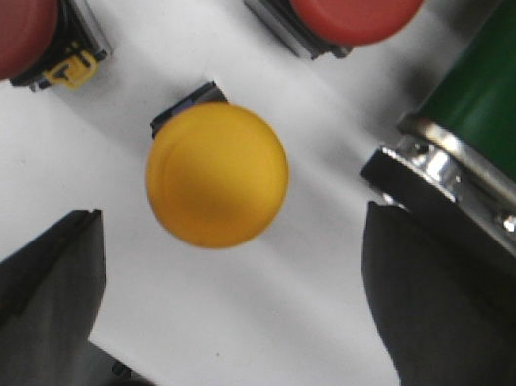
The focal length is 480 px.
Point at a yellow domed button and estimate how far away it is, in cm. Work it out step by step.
Location: (216, 178)
Endpoints: (216, 103), (216, 247)
Apparent size = 247 - 103 = 144 px
True size ≈ 3.8 cm
Distance = focal length · true size / apparent size = 480 · 3.8 / 144 = 12.7 cm
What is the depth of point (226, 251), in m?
0.207
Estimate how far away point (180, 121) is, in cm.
12.6
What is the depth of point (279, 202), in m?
0.131
